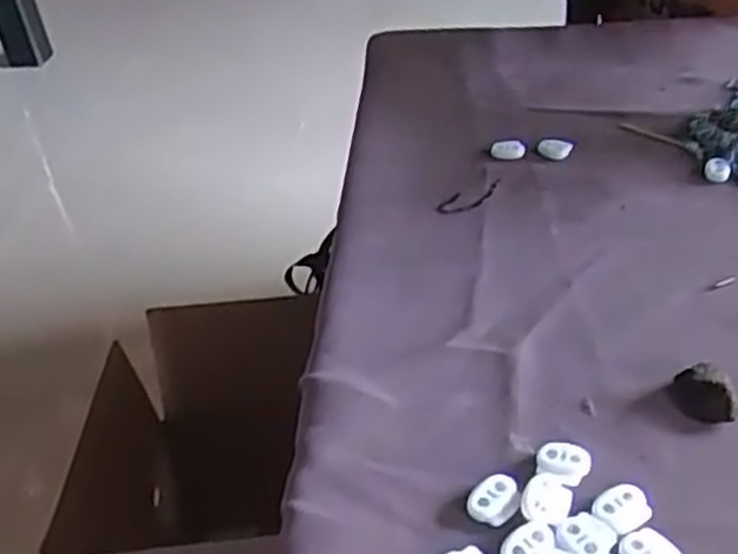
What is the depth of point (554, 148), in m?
0.572
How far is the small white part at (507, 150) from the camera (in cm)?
57.8
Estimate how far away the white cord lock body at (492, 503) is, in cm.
34.4
